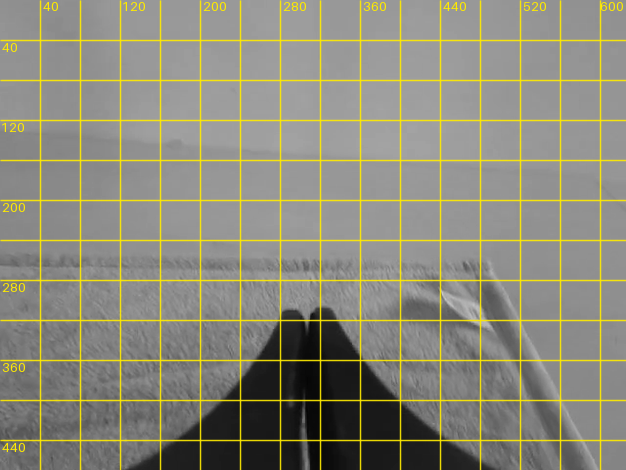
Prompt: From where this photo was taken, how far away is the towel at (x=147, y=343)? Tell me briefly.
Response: Close to 14 in.

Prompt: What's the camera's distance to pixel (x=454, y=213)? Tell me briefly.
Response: Its depth is about 22 in.

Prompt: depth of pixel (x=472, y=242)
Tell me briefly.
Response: Close to 20 in.

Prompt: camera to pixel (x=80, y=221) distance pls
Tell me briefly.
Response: Around 20 in.

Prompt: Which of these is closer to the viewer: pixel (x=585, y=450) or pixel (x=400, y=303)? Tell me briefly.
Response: It's pixel (x=585, y=450).

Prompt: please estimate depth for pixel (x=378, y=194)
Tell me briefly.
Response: Estimated at 23 in.

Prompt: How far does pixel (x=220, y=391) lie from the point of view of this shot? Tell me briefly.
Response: It's roughly 13 in from the lens.

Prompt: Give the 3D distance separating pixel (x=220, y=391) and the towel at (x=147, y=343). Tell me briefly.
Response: 3 in

